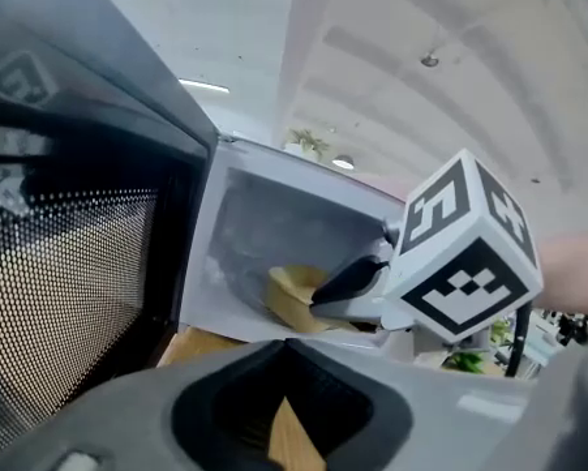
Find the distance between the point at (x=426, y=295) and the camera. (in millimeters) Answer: 88 mm.
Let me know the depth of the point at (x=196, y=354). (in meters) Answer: 0.196 m.
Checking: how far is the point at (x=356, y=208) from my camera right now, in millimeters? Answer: 213 mm.
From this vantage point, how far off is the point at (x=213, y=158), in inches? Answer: 6.9 in.
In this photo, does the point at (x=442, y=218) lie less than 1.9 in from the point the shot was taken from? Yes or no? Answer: No.
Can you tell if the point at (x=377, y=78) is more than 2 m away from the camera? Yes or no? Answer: Yes.
